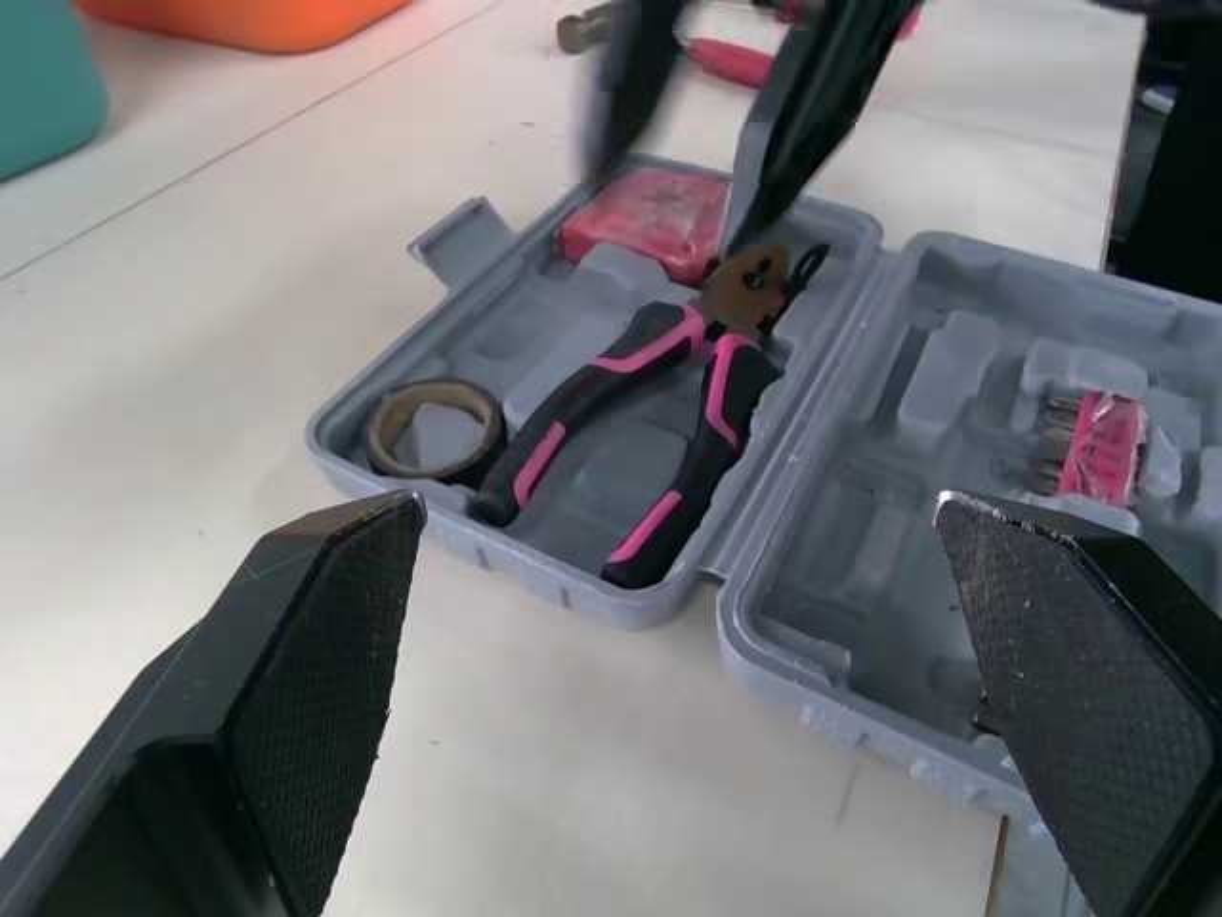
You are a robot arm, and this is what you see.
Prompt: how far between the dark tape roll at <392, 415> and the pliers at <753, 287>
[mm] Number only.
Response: 131

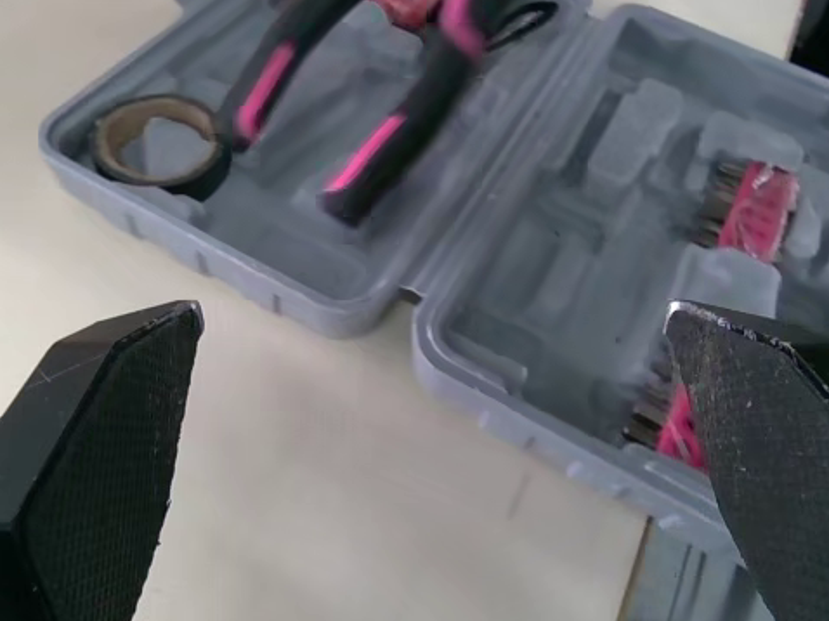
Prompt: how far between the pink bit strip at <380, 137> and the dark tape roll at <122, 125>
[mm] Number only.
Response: 93

